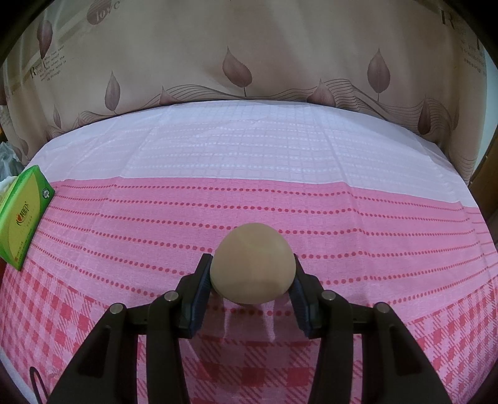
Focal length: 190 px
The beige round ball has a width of 4.0 cm.
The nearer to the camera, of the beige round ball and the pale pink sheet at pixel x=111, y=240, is the beige round ball.
